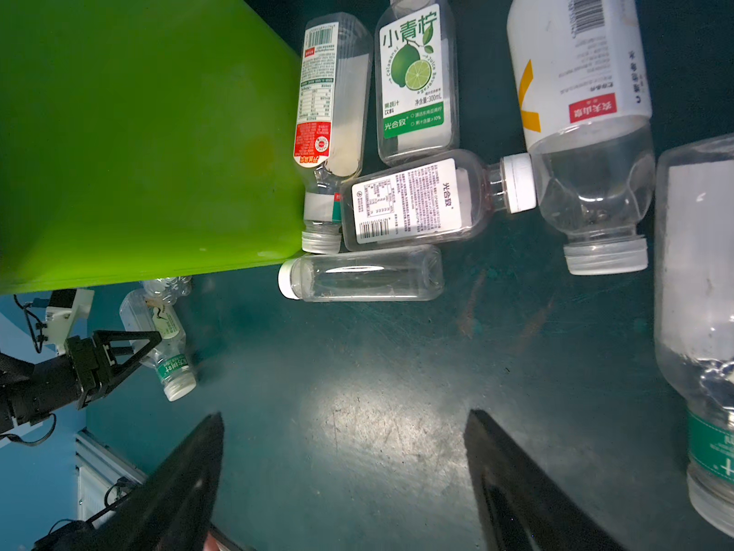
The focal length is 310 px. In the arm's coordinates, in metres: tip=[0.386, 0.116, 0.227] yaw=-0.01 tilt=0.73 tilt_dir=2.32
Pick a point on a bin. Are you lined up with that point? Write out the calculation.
Bin: pixel (132, 143)
Spot straight below the gripper: (460, 320)
Gap right in the picture ≈ -0.143 m
Gap up in the picture ≈ 0.114 m
Picture right, in the arm's axes = (cos(yaw), sin(yaw)) = (cos(-0.01), sin(-0.01)) = (1.000, -0.010)
Picture up, in the arm's axes = (-sin(yaw), cos(yaw)) = (0.010, 1.000)
Move = gap right * picture right + gap up * picture up = -0.143 * (1.000, -0.010) + 0.114 * (0.010, 1.000) = (-0.142, 0.115) m
Goal = tip + move = (0.386, 0.116) + (-0.142, 0.115) = (0.244, 0.231) m
Distance to move = sqrt((-0.142)^2 + 0.115^2) = 0.183 m
Lined up (within 0.02 m)? 0.183 >= 0.02, so no
